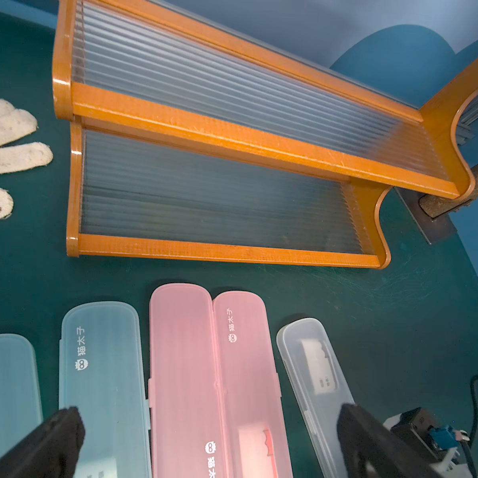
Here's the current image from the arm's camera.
1. How much space is there between your fingertips and the light blue case located at column 102, row 369, in inches?
8
2. How much space is there between your fingertips and the pink case located at column 219, row 433, in inches?
8
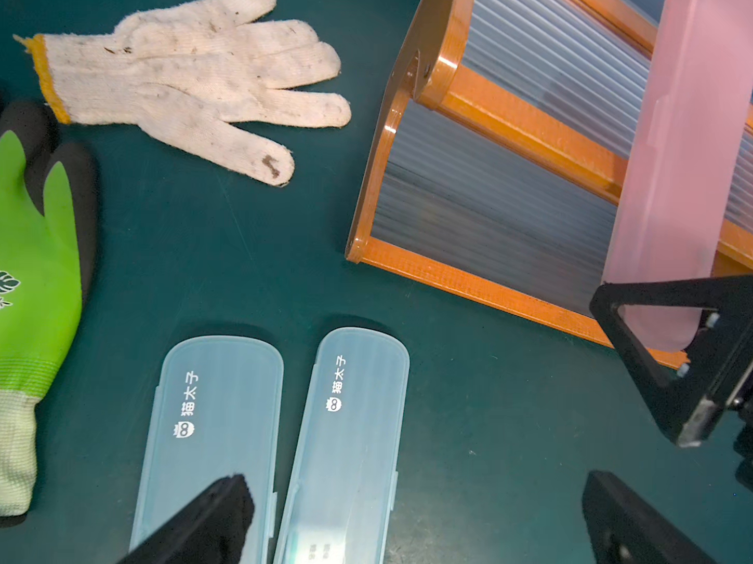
3. How much space is there between your fingertips and the light blue case located at column 217, row 397, in inches?
8
4. How much space is there between your fingertips and the pink case located at column 716, row 8, in inches?
10
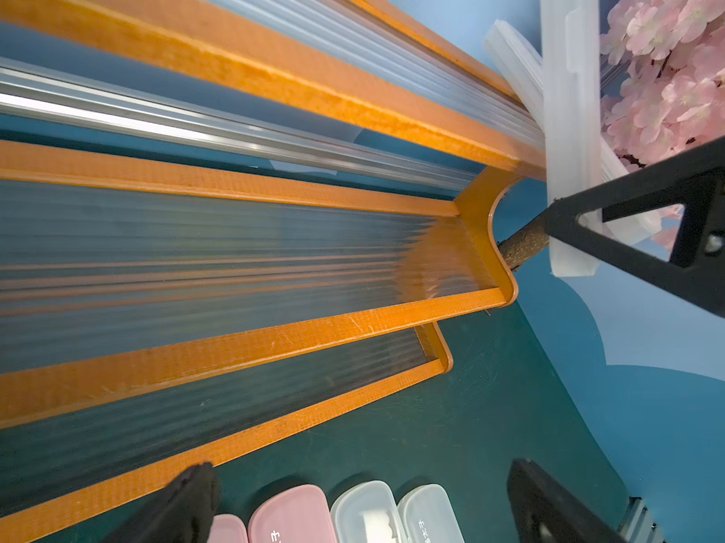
5. How much space is there between your fingertips and the pink case located at column 292, row 519, in inches?
10
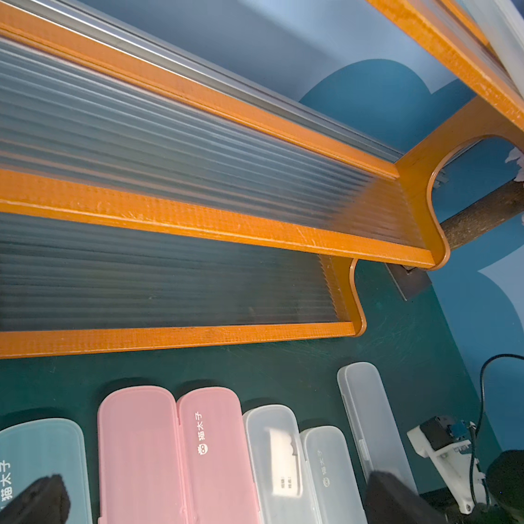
6. How much space is there between your fingertips and the light blue case located at column 37, row 448, in inches?
8
